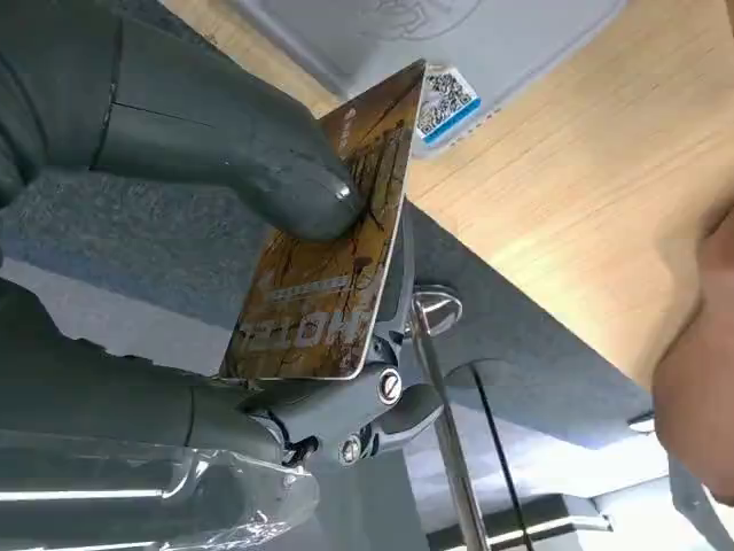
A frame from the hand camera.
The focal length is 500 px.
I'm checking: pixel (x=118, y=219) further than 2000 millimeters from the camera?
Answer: No
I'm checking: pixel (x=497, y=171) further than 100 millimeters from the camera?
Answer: Yes
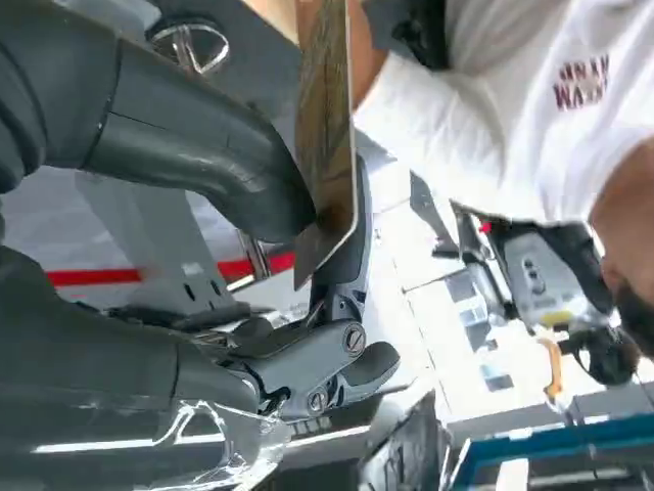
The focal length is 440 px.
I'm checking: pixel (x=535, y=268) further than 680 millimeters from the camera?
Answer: Yes
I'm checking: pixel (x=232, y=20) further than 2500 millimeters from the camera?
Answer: No
